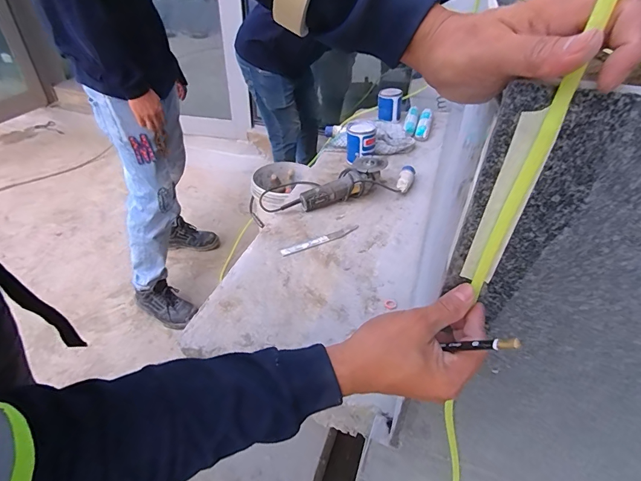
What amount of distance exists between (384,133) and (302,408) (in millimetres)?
1278

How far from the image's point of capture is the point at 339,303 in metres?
0.795

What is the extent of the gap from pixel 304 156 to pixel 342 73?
1.936ft

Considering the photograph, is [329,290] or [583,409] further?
[329,290]

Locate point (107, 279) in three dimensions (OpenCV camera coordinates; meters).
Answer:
(-0.950, 0.173, 1.630)

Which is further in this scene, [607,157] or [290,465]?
[290,465]

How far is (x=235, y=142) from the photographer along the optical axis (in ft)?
8.295

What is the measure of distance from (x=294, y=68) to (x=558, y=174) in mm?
1501

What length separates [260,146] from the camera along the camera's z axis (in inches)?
97.49

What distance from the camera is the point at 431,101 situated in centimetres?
187.2

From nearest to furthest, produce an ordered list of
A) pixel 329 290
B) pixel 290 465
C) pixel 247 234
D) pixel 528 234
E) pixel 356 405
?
pixel 528 234 → pixel 356 405 → pixel 329 290 → pixel 290 465 → pixel 247 234

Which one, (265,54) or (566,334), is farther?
(265,54)

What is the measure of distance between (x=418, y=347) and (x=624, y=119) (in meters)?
0.198

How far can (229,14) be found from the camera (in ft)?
6.911

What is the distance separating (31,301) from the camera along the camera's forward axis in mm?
508

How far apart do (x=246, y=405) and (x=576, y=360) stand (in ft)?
0.967

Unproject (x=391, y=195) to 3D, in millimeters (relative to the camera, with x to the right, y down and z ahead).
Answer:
(217, -139, 1130)

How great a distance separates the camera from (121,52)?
3.113 feet

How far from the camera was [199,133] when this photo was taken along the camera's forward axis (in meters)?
2.545

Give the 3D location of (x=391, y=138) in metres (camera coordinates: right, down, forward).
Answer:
(0.270, -0.390, 1.394)

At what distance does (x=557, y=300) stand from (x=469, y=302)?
0.071 m

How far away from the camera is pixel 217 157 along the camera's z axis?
258.7 cm

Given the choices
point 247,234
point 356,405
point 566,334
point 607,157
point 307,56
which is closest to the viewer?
point 607,157
